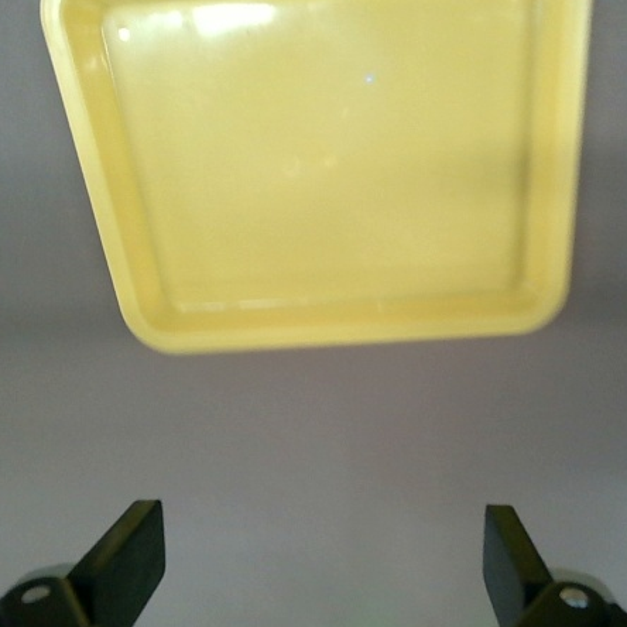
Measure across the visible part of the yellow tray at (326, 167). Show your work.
True size ≈ 33.8 cm
Edge pixels: (81, 164), (578, 164)
Apparent size = 578 - 81 = 497 px
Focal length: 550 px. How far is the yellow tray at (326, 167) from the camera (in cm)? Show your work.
Distance = focal length * true size / apparent size = 550 * 33.8 / 497 = 37.4 cm
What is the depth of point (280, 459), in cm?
50.0
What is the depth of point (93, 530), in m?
0.541
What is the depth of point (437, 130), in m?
0.384
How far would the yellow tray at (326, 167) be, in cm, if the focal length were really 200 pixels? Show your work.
Distance = focal length * true size / apparent size = 200 * 33.8 / 497 = 13.6 cm
